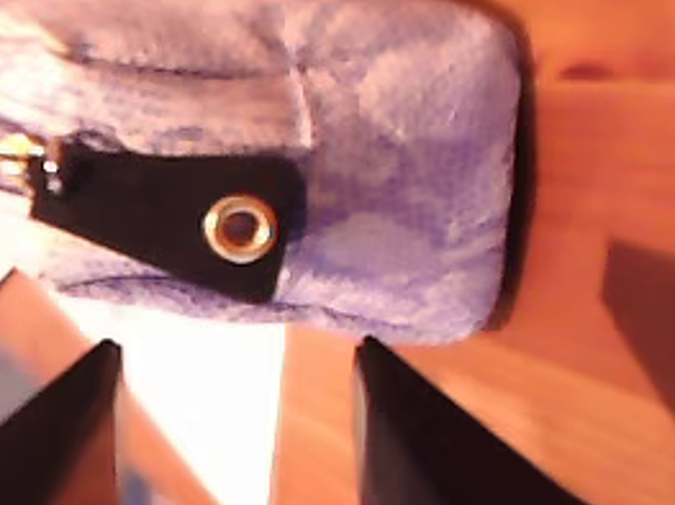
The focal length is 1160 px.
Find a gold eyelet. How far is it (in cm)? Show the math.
Position in the image: (219, 229)
Edge pixels: (204, 229), (275, 229)
Size in the image = 275 - 204 = 71 px
True size ≈ 1.0 cm
Distance from the camera = focal length · true size / size in the image = 1160 · 1.0 / 71 = 16.3 cm
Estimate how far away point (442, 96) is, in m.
0.178
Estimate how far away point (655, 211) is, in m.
0.170
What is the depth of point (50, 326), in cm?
46.6
